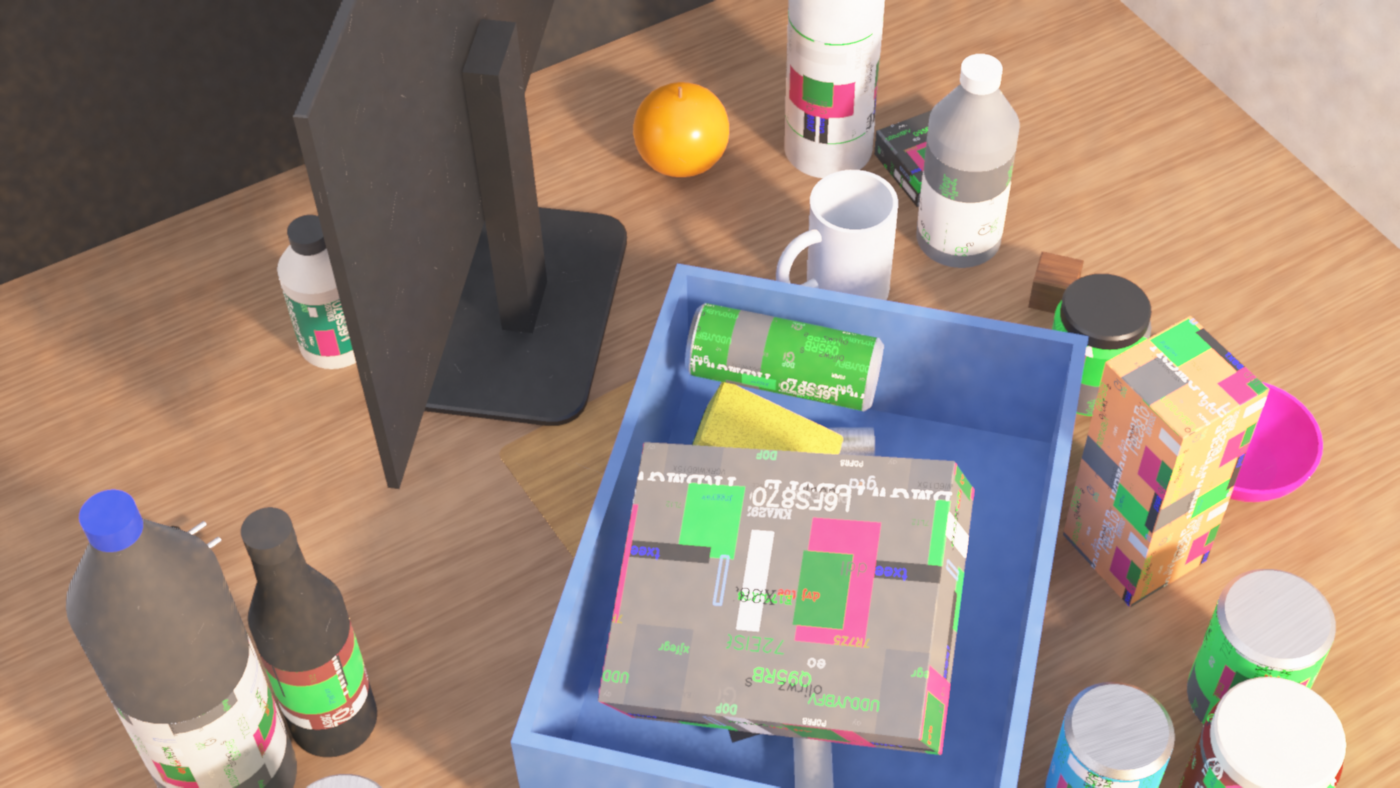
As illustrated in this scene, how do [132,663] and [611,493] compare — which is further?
[611,493]

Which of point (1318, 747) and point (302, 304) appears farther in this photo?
point (302, 304)

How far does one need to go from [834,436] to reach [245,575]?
437 mm

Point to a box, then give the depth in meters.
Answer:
[791,594], 1.143 meters

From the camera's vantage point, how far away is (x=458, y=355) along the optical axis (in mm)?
1452

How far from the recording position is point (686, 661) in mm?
1152

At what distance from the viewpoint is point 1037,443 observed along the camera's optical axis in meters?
1.40

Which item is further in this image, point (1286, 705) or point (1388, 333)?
point (1388, 333)

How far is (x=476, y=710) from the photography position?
1271mm

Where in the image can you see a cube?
(1053, 280)

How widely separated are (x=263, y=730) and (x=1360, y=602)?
758mm

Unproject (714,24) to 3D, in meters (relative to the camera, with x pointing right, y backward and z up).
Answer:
(0.013, -1.705, 0.339)

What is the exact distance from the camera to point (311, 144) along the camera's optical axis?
978mm

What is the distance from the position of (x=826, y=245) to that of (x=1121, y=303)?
0.743 feet

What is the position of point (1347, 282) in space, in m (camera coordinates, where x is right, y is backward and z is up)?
(0.523, -1.499, 0.090)

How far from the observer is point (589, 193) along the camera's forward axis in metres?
1.57

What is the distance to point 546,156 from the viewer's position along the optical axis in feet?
5.26

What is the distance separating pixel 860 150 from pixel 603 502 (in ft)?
1.58

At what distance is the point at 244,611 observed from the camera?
4.339ft
